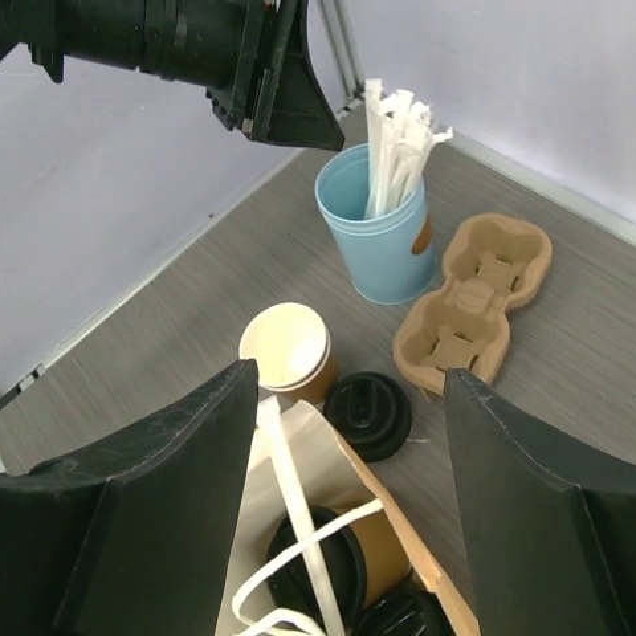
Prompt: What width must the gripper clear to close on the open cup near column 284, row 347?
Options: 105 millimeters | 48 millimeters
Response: 105 millimeters

